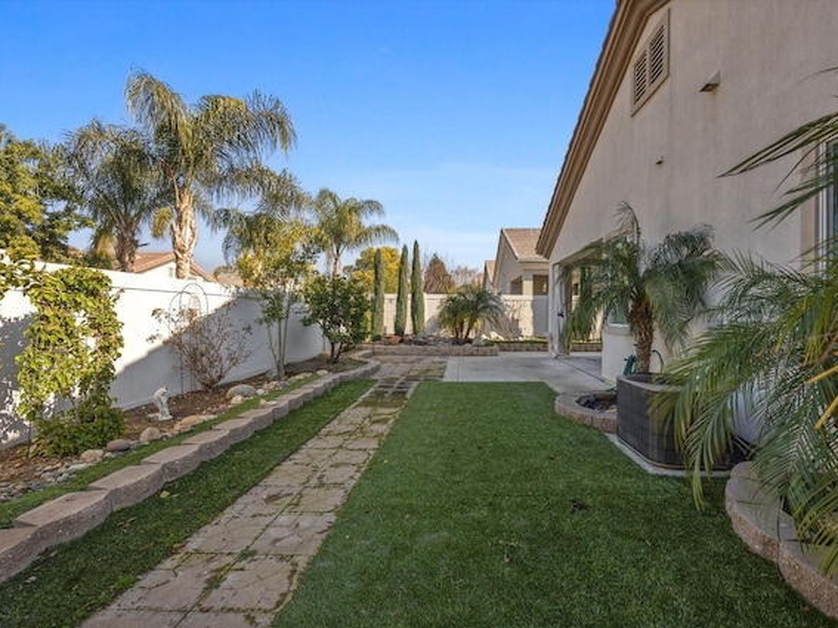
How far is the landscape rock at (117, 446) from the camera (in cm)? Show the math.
Endpoints: (104, 449), (135, 445)
Real span ≈ 31.6 cm
Apparent span = √((135 - 104)² + (449 - 445)²) = 31 px
Focal length ≈ 460 px
Distance = focal length × real span / apparent span = 460 × 31.6 / 31 = 468.9 cm
